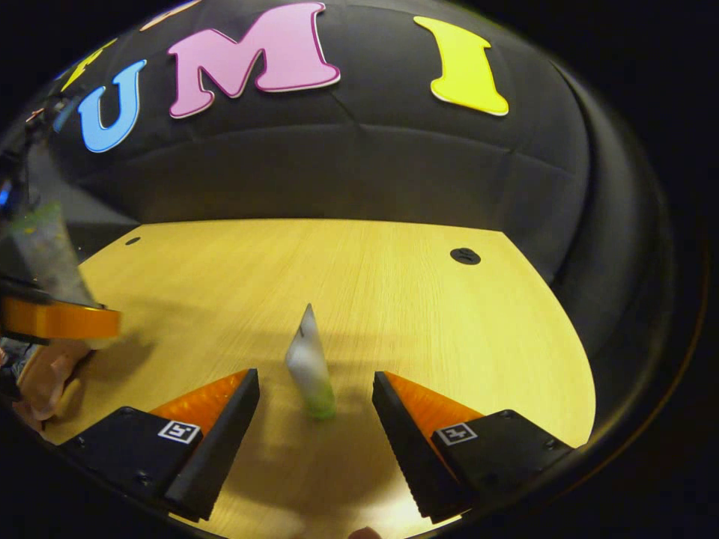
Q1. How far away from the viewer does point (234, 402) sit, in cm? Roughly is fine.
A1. Looks like 9 cm.

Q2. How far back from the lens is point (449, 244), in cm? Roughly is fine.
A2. Close to 43 cm.

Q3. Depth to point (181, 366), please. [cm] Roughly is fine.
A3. Point (181, 366) sits about 18 cm away.

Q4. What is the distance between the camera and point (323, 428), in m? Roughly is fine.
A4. 0.15 m.

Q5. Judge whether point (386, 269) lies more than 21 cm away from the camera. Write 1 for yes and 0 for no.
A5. 1

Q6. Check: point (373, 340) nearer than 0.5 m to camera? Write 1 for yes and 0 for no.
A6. 1

